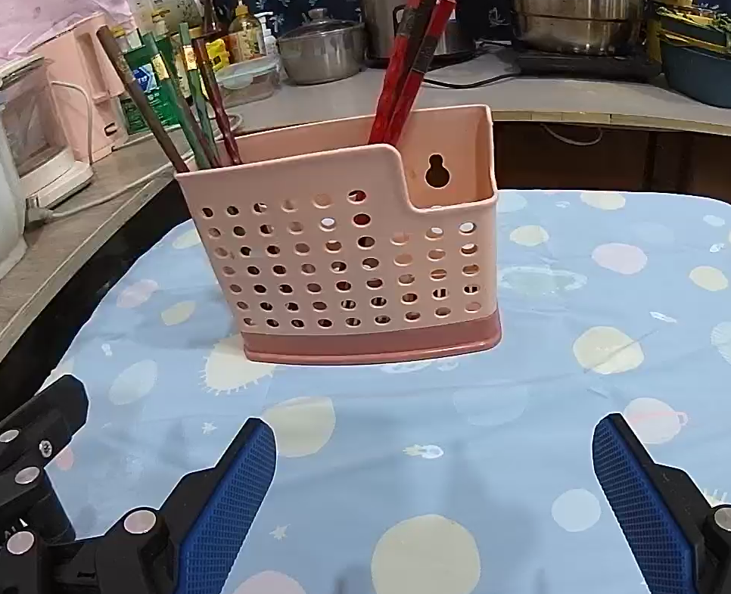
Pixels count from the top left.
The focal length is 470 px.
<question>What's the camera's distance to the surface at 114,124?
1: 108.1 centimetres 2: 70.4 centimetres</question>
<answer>2</answer>
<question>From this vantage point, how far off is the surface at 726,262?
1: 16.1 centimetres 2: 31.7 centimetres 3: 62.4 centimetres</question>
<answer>2</answer>
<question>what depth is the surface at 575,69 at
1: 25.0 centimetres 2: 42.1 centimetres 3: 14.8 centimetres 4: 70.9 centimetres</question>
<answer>4</answer>
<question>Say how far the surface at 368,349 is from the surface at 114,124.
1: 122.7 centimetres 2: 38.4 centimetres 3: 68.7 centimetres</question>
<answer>3</answer>
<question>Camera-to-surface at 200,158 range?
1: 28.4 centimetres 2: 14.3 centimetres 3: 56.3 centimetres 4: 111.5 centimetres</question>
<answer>1</answer>
